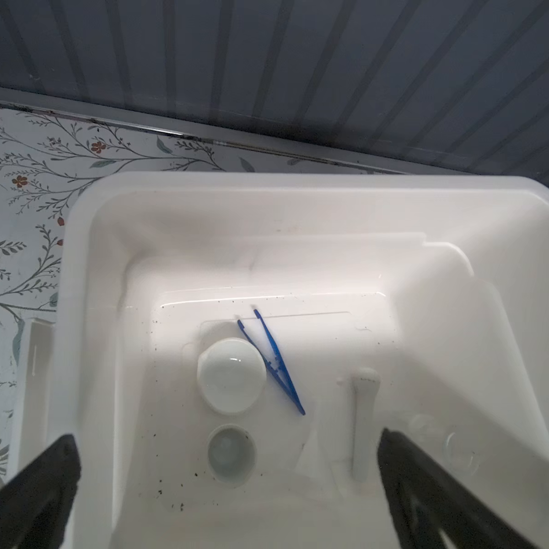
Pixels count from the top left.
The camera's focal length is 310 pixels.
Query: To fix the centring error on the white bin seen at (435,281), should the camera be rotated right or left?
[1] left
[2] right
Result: 2
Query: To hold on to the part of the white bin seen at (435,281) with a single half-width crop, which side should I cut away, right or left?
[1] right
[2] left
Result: 2
